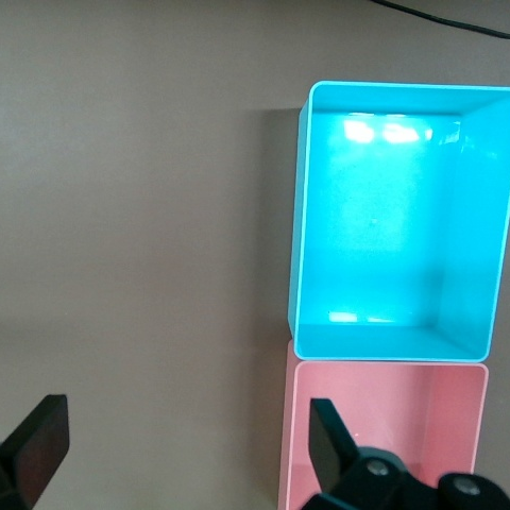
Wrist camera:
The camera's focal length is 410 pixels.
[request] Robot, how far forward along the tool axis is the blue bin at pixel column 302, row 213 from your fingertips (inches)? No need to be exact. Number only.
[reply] 13
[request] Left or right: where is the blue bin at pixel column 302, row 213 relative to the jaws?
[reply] right
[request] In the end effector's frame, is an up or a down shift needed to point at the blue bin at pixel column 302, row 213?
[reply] up
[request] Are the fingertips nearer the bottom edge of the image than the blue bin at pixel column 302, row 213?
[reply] yes
